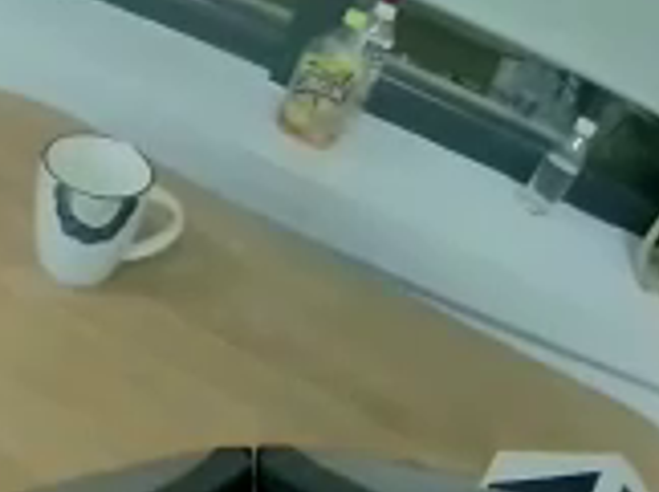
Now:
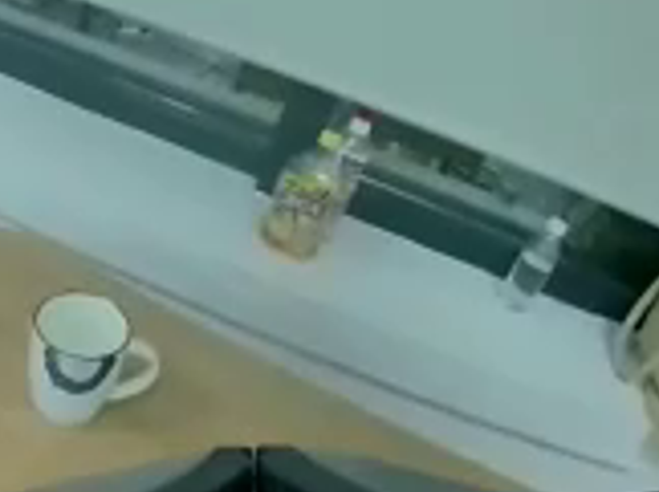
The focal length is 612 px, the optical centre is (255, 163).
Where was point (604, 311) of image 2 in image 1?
[624, 223]
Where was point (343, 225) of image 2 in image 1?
[363, 120]
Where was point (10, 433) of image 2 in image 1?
[10, 295]
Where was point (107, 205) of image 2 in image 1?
[114, 87]
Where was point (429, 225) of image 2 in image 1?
[448, 127]
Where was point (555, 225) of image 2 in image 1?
[577, 134]
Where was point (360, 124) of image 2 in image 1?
[385, 8]
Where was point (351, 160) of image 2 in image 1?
[375, 46]
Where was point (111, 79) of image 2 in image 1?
out of view
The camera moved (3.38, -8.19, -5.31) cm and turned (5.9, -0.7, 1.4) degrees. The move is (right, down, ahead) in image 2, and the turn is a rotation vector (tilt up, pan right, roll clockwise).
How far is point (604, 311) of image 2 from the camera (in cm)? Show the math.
In image 1: (624, 223)
Lens distortion: too large to triangulate
Estimated depth: about 109.6 cm
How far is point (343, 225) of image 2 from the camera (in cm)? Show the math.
In image 1: (363, 120)
Lens distortion: small
Without the rotation = (363, 120) rotated by (-5.9, 0.7, -1.4) degrees = (370, 180)
Parallax in y = 180 - 225 = -45 px
Pixels from centre = 180 - 163 = 17 px
Depth = (focal length * move down - pixels from centre * move ahead) / parallax = (612 * (-8.19) - 17 * (-5.31)) / (-45) = (-5012.28 - (-90.27)) / (-45) = -4922.01 / (-45) = 109.4 cm
